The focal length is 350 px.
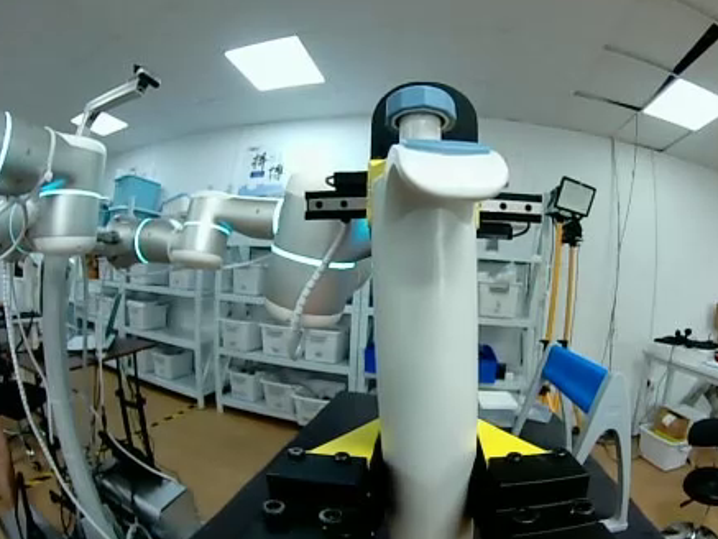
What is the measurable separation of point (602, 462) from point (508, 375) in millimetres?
938

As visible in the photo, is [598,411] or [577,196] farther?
[577,196]

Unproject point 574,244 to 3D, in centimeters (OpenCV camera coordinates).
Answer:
(141.5, -19.6, 198.6)

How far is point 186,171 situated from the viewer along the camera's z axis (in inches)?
134.25

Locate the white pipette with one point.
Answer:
(424,326)

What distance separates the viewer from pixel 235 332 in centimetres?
250.2

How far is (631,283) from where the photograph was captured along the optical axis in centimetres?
226.2

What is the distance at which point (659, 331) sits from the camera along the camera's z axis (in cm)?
214.9

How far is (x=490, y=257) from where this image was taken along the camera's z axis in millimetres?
2064

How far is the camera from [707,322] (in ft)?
6.505

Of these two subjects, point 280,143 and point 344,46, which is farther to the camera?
point 280,143

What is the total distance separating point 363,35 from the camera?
1.828 metres

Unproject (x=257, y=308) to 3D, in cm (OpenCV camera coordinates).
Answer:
(-91.0, 32.2, 297.1)

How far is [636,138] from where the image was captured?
220.0 centimetres

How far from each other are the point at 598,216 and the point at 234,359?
3.402m

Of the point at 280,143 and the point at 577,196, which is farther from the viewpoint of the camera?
the point at 280,143

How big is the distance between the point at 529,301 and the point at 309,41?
2418 mm

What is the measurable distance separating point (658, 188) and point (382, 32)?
270.9 centimetres
